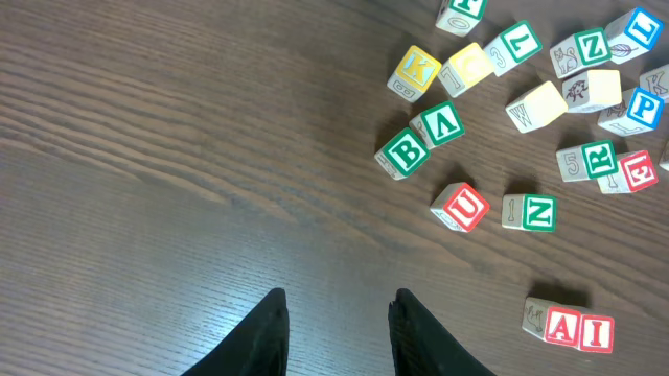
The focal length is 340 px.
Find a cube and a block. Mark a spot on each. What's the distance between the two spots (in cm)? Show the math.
Cube: at (581, 51), depth ≈ 29.2 cm
Block: at (416, 71), depth ≈ 27.6 cm
Gap in the image plane ≈ 15.0 cm
Depth gap = 29.2 - 27.6 = 1.6 cm
Distance = sqrt(gap in the image plane^2 + depth gap^2) = sqrt(15.0^2 + 1.6^2) = 15.1 cm
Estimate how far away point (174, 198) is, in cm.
28.2
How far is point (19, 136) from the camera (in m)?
0.273
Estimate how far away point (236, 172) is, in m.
0.288
